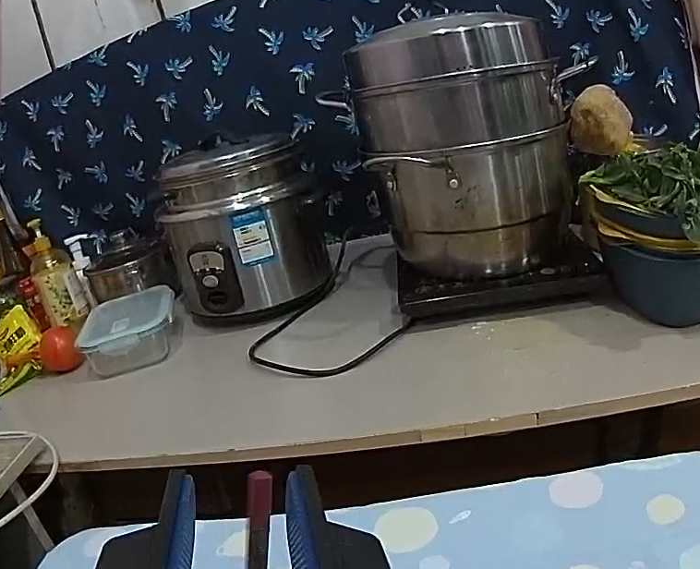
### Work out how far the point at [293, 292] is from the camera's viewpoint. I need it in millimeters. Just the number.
847

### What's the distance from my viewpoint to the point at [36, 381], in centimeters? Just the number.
81.6

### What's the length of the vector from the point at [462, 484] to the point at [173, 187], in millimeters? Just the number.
564

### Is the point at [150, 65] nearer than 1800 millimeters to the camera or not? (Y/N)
Y

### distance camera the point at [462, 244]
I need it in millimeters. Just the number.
700

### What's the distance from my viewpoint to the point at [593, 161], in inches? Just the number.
30.8

